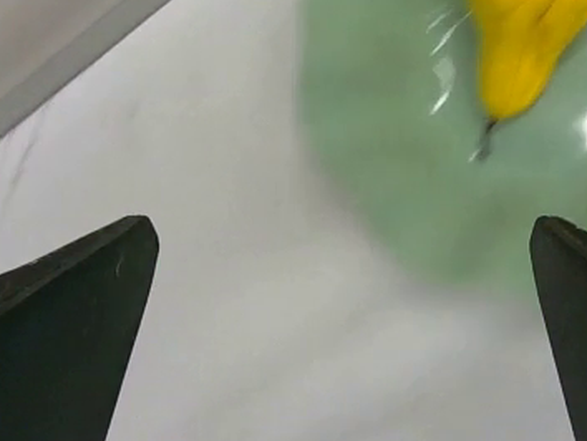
larger camera distance pixel column 310, row 90 or pixel column 70, row 277: pixel column 310, row 90
pixel column 310, row 90 → pixel column 0, row 186 length: 25.9 cm
pixel column 0, row 186 distance to camera: 46.3 cm
distance between pixel column 131, row 4 and pixel column 529, row 317: 31.0 cm
